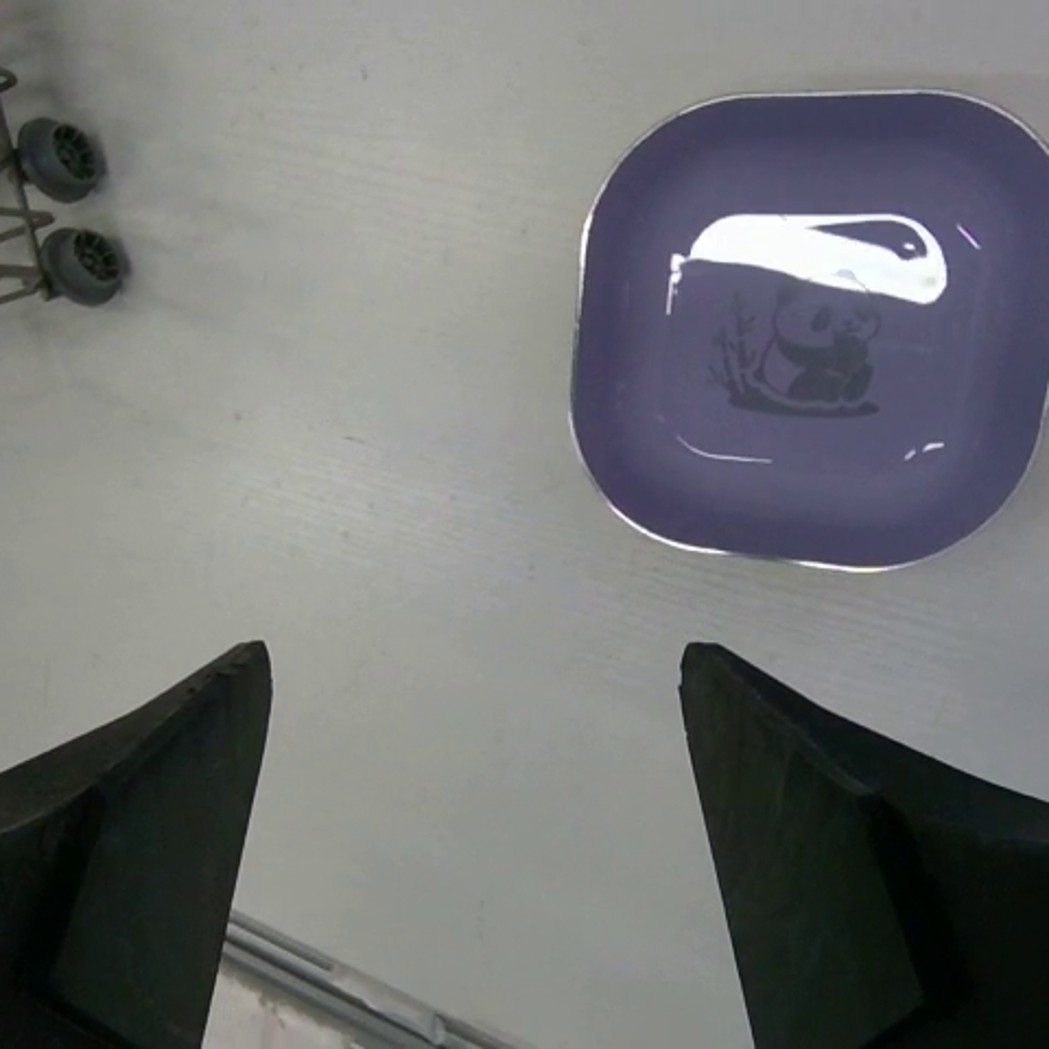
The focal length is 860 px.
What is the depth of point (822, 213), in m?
0.29
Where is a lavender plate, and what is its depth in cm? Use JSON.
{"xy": [824, 283], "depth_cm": 29.5}
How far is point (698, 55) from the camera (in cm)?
30.0
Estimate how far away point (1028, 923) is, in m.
0.06
